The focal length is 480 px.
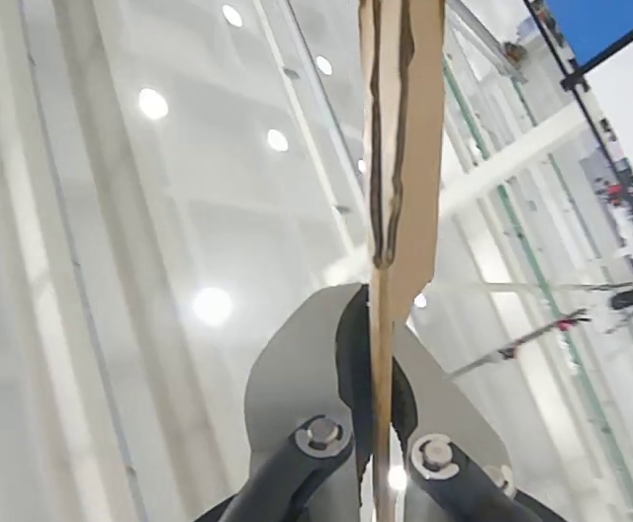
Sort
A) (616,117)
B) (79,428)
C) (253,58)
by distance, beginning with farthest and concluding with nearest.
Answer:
(253,58) > (79,428) > (616,117)

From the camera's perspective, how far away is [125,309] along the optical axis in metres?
5.728

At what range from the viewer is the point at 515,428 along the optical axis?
17.896 feet

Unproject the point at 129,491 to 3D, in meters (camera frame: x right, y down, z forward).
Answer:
(-1.836, 2.230, 4.521)

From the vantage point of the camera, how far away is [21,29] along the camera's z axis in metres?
5.511

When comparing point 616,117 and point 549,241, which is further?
point 549,241

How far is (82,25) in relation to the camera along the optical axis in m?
6.283

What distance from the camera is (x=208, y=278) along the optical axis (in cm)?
588.6

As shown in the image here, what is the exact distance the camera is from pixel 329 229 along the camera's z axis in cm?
642.0

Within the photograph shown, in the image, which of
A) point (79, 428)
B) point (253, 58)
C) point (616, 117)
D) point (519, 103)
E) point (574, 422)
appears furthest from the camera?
point (253, 58)

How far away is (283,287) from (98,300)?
6.946 ft

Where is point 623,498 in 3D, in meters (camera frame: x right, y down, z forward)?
(3.533, 2.712, 4.705)

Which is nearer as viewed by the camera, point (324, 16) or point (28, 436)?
point (28, 436)

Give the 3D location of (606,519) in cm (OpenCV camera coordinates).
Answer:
(340.7, 301.7, 479.5)

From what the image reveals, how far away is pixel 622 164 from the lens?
2.577m

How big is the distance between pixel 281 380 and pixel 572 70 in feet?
10.394

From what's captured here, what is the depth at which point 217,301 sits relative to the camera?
5817 mm

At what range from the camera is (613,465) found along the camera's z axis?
15.788 ft

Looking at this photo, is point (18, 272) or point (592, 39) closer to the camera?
point (592, 39)

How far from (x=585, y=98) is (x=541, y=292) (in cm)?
366.3

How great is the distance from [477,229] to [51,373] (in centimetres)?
531.2

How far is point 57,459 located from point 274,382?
5.835 meters

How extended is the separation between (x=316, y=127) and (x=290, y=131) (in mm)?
455
